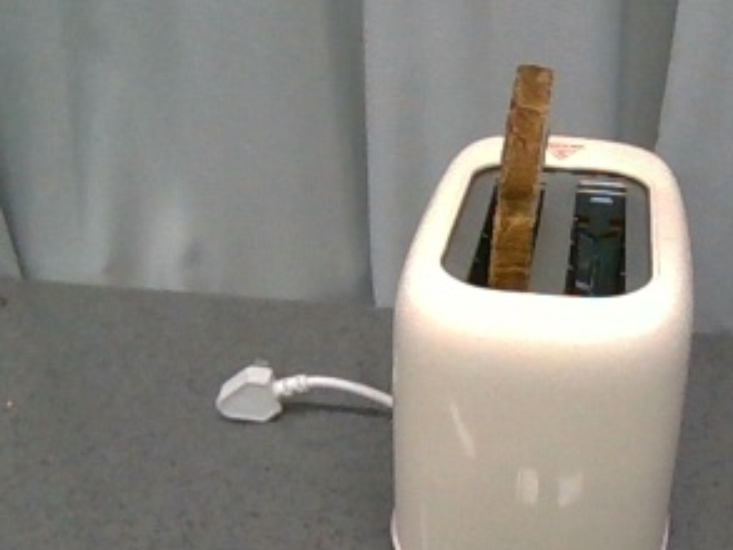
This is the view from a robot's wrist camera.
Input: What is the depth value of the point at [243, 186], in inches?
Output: Around 29.0 in
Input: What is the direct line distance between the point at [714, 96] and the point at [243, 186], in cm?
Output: Around 32.6 cm
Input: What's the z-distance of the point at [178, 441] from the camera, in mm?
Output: Around 604 mm
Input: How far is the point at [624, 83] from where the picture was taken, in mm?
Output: Around 651 mm
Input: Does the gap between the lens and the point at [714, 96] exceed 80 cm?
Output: No
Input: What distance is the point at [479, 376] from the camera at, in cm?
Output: Around 39.5 cm
